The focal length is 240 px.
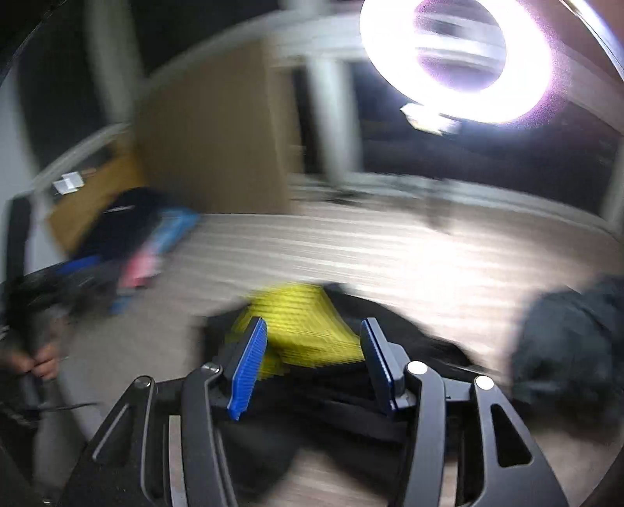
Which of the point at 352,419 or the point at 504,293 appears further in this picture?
the point at 504,293

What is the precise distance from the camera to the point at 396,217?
457mm

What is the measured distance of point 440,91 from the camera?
0.23 m

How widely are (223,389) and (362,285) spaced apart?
30.7 centimetres

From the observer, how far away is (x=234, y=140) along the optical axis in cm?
46.3

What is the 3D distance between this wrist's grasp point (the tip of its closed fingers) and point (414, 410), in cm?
7.9

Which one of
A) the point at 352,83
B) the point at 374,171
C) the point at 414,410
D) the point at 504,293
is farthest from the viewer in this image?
the point at 374,171

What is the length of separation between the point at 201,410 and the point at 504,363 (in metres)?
0.33

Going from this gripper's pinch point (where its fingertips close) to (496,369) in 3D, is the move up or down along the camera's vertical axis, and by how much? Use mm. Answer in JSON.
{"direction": "down", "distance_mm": 101}

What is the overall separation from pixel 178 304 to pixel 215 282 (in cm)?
8.4

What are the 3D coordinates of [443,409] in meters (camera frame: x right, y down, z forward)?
(0.038, 0.044, 0.052)

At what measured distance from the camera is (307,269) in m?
0.40

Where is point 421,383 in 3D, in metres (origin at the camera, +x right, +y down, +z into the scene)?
(0.035, 0.040, 0.064)

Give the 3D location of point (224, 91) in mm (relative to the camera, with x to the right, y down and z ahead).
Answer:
(-187, -355, 393)

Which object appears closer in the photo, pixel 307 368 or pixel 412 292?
pixel 307 368

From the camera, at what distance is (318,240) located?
0.45m

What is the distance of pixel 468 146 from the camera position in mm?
408

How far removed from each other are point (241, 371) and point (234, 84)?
1.696 ft

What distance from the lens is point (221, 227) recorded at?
21.66 inches

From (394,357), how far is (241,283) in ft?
1.18

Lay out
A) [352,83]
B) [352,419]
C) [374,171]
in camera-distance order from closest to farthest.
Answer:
1. [352,419]
2. [352,83]
3. [374,171]

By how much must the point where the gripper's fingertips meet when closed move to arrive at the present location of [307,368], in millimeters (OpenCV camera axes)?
(-6, 67, 81)

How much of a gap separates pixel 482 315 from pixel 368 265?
19.8 cm

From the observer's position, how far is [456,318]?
279mm

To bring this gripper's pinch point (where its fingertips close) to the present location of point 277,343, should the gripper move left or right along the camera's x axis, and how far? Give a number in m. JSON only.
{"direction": "left", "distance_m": 0.036}

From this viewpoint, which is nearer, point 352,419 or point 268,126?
point 352,419

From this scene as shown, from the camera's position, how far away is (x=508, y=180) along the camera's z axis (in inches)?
15.89
